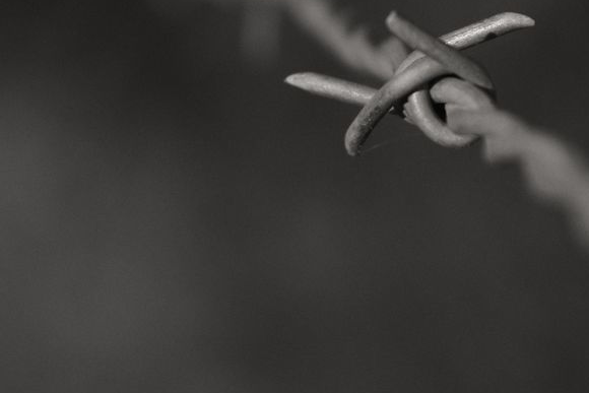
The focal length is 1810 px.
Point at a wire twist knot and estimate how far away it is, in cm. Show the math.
Pixel: (419, 80)
Edges: (300, 88), (533, 23)
Apparent size = √((533 − 300)² + (88 − 23)²) = 242 px
True size ≈ 3.1 cm
Distance from the camera = focal length × true size ÷ apparent size = 1810 × 3.1 ÷ 242 = 23.2 cm
